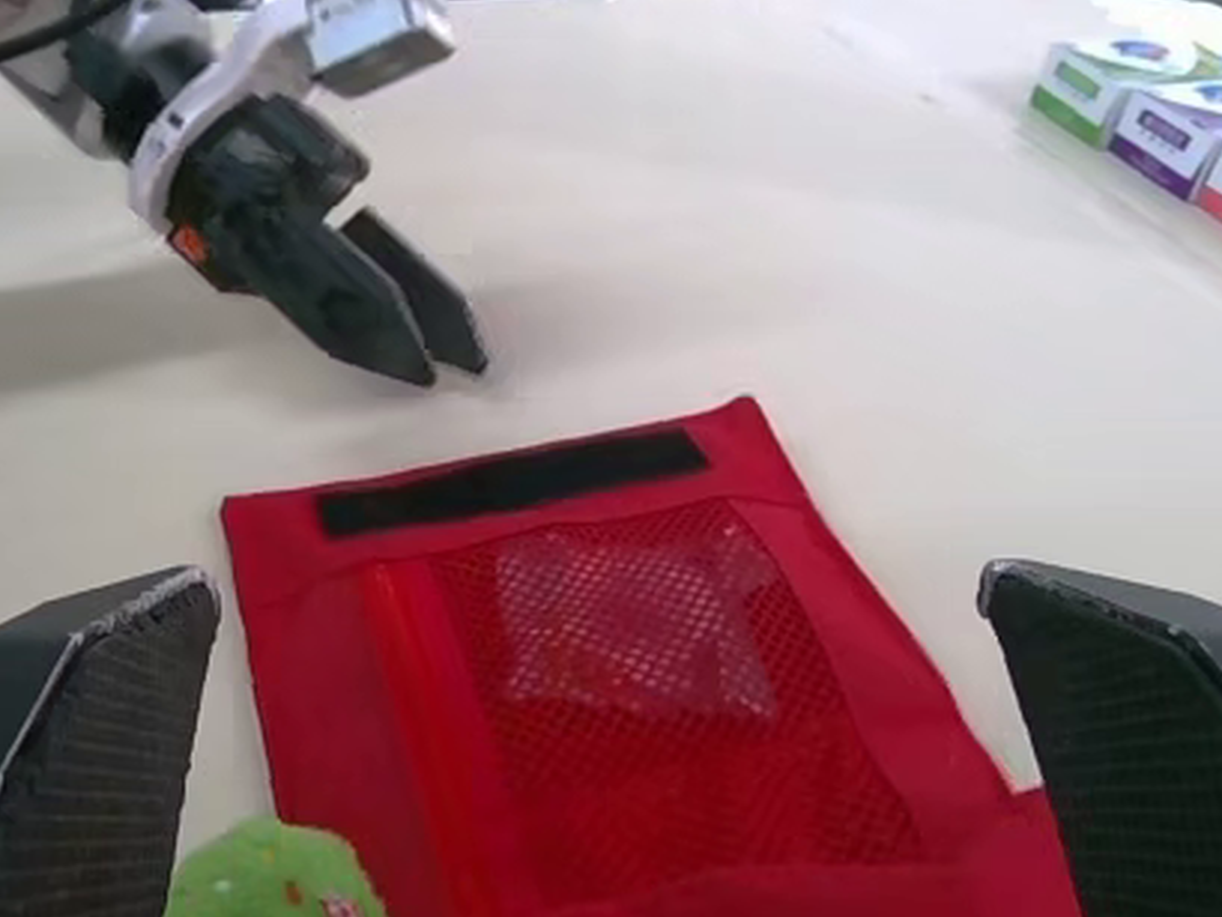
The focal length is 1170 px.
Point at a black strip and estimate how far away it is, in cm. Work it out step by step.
Location: (515, 482)
Opposite edges: (322, 518), (698, 448)
Span in pixels = sqrt((698 - 322)^2 + (518 - 448)^2) = 382 px
Real span: about 12.5 cm
Distance from the camera = focal length * real span / span in pixels = 1170 * 12.5 / 382 = 38.3 cm
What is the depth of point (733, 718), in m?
0.300
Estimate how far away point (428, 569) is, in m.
0.342
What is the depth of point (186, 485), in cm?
36.9
